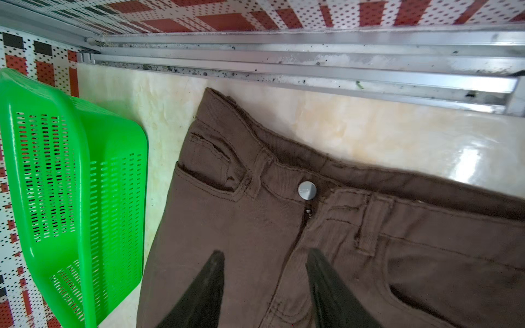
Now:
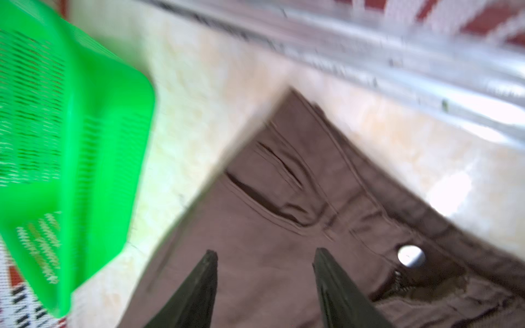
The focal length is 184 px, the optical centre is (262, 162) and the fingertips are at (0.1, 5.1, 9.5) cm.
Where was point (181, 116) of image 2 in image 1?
[167, 147]
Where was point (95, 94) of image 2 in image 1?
[98, 144]
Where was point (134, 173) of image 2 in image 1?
[139, 205]
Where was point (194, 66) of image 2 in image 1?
[170, 105]
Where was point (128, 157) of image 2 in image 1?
[131, 191]
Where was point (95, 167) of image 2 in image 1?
[103, 202]
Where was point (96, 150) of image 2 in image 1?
[103, 187]
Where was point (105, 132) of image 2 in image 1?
[110, 171]
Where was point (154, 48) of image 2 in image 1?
[140, 100]
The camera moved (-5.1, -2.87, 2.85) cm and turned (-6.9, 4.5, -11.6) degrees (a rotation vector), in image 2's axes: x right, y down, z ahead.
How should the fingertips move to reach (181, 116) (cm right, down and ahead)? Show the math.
Match in image 1: (167, 147)
Lens distortion: small
Corrected for the turn = (167, 147) rotated by (6.9, -4.5, 11.6) degrees = (153, 101)
Shift in x = 153 - 181 = -28 px
Pixels from centre = 153 - 262 = -109 px
Depth = (focal length * move right - pixels from centre * move ahead) / shift = (184 * (-5.1) - (-109) * 2.85) / (-28) = (-938.4 - (-310.65)) / (-28) = -627.75 / (-28) = 22.4 cm
Right of the camera: about -9.9 cm
Down from the camera: about -5.2 cm
Offset = (right, down, depth) - fingertips = (-9.9, -5.2, 22.4) - (0.1, 5.1, 9.5) = (-10.0, -10.3, 12.9) cm
Between the fingers? no
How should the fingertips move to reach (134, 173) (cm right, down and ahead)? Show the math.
Match in image 1: (139, 205)
Lens distortion: small
Corrected for the turn = (139, 205) rotated by (6.9, -4.5, 11.6) degrees = (114, 156)
Shift in x = 114 - 134 = -20 px
Pixels from centre = 114 - 262 = -148 px
Depth = (focal length * move right - pixels from centre * move ahead) / shift = (184 * (-5.1) - (-148) * 2.85) / (-20) = (-938.4 - (-421.8)) / (-20) = -516.6 / (-20) = 25.8 cm
Right of the camera = (x - centre x) * depth / focal length = (134 - 262) * 25.8 / 184 = -17.9 cm
Down from the camera = (y - centre y) * depth / focal length = (173 - 162) * 25.8 / 184 = 1.5 cm
Offset = (right, down, depth) - fingertips = (-17.9, 1.5, 25.8) - (0.1, 5.1, 9.5) = (-18.0, -3.6, 16.3) cm
Between the fingers? no
